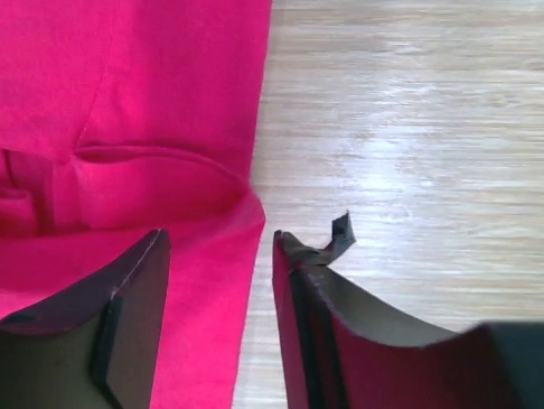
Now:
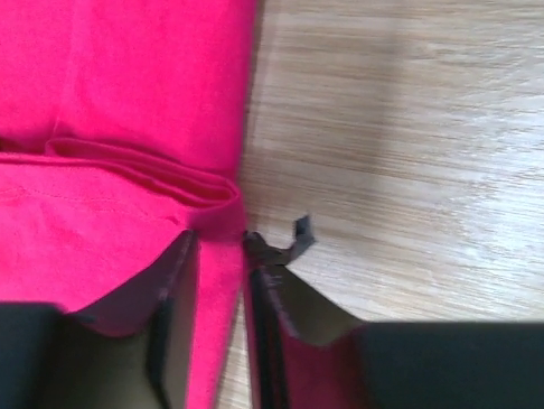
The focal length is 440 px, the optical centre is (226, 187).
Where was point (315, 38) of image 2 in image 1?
[310, 42]
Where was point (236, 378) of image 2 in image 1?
[254, 339]
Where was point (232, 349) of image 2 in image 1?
[250, 312]
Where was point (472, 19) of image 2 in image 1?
[413, 24]
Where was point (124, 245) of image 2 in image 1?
hidden
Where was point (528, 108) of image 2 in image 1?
[451, 79]
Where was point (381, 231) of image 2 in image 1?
[366, 181]
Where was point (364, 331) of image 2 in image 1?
on the gripper
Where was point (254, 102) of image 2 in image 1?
[265, 94]
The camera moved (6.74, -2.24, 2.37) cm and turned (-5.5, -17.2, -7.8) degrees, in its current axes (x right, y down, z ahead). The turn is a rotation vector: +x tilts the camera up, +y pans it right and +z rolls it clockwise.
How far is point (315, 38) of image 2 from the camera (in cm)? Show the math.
Same point in image 1: (310, 42)
Lens distortion: small
With the camera's turn undone = (310, 42) rotated by (5.5, 17.2, 7.8) degrees = (493, -3)
Shift in x = 493 - 315 = 178 px
Pixels from centre = 493 - 226 = 267 px
Depth = (focal length · move right - pixels from centre · move ahead) / shift = (440 · 6.74 - 267 · 2.37) / 178 = (2965.6 - 632.79) / 178 = 2332.81 / 178 = 13.1 cm
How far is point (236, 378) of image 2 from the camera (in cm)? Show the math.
Same point in image 1: (254, 339)
Lens distortion: small
With the camera's turn undone = (254, 339) rotated by (5.5, 17.2, 7.8) degrees = (371, 312)
Shift in x = 371 - 236 = 135 px
Pixels from centre = 371 - 226 = 145 px
Depth = (focal length · move right - pixels from centre · move ahead) / shift = (440 · 6.74 - 145 · 2.37) / 135 = (2965.6 - 343.65) / 135 = 2621.95 / 135 = 19.4 cm
